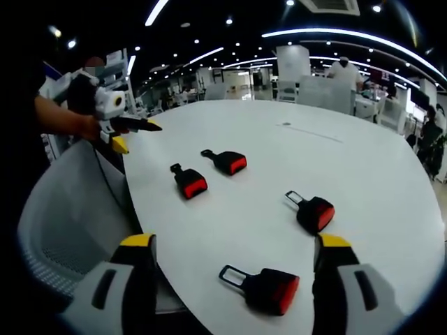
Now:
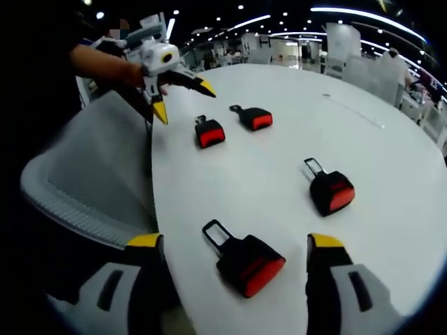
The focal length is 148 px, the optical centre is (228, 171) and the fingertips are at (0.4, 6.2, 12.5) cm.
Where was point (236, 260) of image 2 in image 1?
[262, 290]
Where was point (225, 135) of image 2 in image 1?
[207, 184]
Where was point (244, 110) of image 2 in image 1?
[216, 155]
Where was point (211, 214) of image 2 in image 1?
[220, 261]
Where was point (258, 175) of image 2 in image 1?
[249, 216]
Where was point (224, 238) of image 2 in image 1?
[241, 278]
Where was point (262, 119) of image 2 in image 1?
[237, 163]
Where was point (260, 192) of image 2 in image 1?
[255, 231]
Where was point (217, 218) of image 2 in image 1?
[229, 263]
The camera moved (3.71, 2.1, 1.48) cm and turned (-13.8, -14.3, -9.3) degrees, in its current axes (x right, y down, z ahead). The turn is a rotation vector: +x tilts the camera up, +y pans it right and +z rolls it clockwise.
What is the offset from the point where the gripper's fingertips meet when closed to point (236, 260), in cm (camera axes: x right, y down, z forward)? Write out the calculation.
Same point in image 1: (262, 290)
Lens distortion: large, but it mostly cancels out here
Without the rotation = (262, 290) rotated by (13.8, 14.3, 9.3) degrees = (279, 252)
Parallax in x = 279 - 236 = 43 px
Pixels from centre = 279 - 228 = 51 px
Depth = (focal length * move right - pixels from centre * move ahead) / parallax = (148 * 3.71 - 51 * 1.48) / 43 = (549.08 - 75.48) / 43 = 473.6 / 43 = 11.0 cm
Right of the camera ~ 0.6 cm
Down from the camera ~ 7.6 cm
From the fingertips = (right, down, depth) - fingertips = (0.6, 7.6, 11.0) - (0.4, 6.2, 12.5) = (0.2, 1.4, -1.5) cm
Between the fingers? maybe
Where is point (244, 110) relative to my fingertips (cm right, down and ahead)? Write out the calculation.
Same point in image 1: (216, 155)
Lens distortion: too large to triangulate
Estimated depth ~ 30.4 cm
Right of the camera ~ 3.4 cm
Down from the camera ~ -13.3 cm
From the fingertips = (right, down, depth) - fingertips = (3.4, -13.3, 30.4) - (0.4, 6.2, 12.5) = (3.0, -19.5, 17.9) cm
Between the fingers? no
